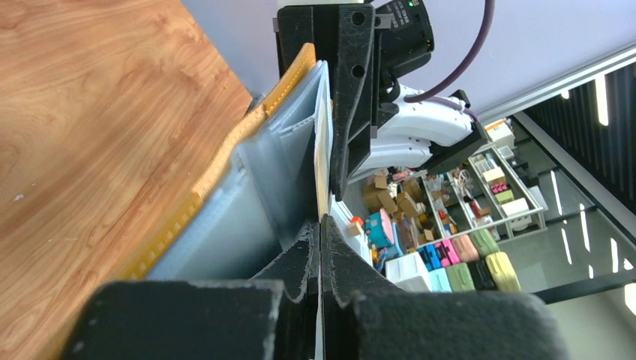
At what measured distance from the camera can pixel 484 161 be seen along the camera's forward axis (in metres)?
4.832

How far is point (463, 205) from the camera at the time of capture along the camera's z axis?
4557mm

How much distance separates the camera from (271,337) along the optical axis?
3.1cm

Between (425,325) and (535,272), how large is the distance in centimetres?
483.1

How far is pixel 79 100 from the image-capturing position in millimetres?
330

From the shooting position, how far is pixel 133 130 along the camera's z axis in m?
0.376

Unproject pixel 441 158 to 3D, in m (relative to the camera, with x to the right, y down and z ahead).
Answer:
(0.194, -0.041, 0.534)

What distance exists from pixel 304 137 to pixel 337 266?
0.174 ft

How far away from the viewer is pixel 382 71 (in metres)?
0.310

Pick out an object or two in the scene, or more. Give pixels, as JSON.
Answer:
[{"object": "credit card", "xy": [322, 150]}]

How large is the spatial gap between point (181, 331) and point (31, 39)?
416mm

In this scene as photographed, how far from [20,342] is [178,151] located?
0.259 metres

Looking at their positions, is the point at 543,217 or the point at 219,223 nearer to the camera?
the point at 219,223

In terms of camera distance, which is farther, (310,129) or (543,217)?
(543,217)

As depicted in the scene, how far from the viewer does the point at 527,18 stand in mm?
621

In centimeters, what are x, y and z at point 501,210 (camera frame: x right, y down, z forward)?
(232.8, 35.5, 423.0)

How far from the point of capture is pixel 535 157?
449.4cm

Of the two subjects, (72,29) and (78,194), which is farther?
(72,29)
